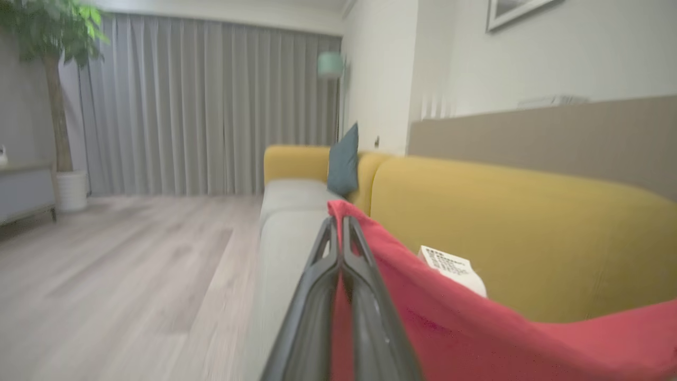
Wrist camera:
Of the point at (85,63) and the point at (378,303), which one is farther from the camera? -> The point at (85,63)
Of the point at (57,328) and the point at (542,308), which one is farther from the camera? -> The point at (57,328)
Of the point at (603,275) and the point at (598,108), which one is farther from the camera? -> The point at (598,108)
